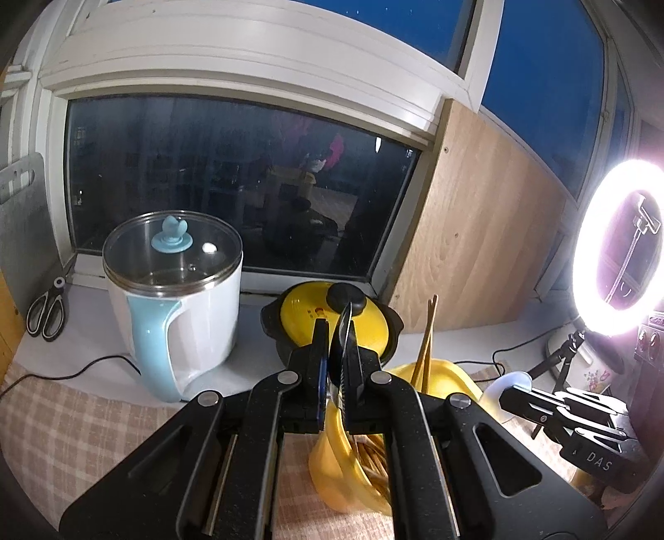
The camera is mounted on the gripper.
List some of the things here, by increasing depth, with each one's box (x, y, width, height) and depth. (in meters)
white electric pot: [103, 211, 139, 191], 0.199 m
yellow black casserole pot: [261, 281, 143, 84], 0.294 m
wooden board: [386, 102, 179, 230], 0.412 m

